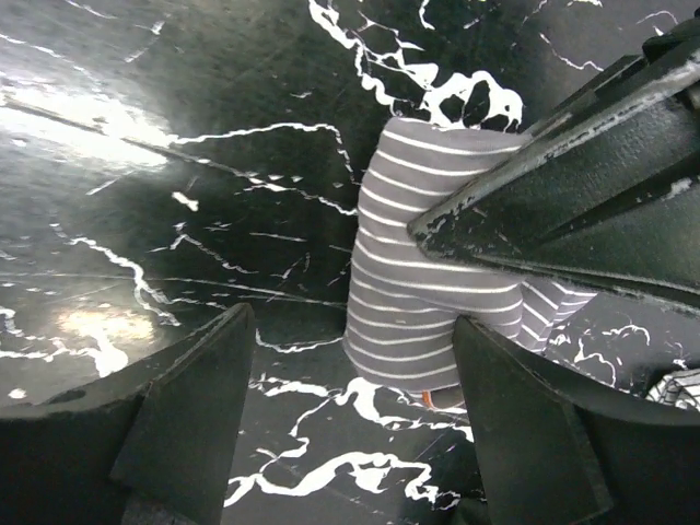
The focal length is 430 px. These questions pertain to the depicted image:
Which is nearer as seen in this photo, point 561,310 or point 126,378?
point 126,378

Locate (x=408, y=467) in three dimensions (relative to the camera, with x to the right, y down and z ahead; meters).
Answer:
(0.027, 0.099, 0.211)

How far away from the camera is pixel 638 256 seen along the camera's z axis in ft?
0.333

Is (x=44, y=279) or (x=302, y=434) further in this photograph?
(x=302, y=434)

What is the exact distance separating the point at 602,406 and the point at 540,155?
5.9 centimetres

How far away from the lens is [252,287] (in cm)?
15.6

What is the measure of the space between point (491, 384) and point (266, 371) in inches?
3.71

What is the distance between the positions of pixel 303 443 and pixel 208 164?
0.402ft

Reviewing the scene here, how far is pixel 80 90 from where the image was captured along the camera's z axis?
0.397ft

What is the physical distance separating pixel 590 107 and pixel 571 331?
5.89 inches

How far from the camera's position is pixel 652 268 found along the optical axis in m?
0.101

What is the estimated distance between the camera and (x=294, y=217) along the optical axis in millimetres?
153

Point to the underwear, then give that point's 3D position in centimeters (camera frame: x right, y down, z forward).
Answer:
(438,295), at (2.6, 0.9, 13.2)

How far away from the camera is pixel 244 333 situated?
5.43 inches

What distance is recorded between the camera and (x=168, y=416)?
8.3 cm

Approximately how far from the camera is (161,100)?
128 mm

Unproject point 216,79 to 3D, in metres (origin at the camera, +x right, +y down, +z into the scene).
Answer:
(-0.043, -0.058, 0.131)

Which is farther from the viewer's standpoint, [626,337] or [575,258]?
[626,337]
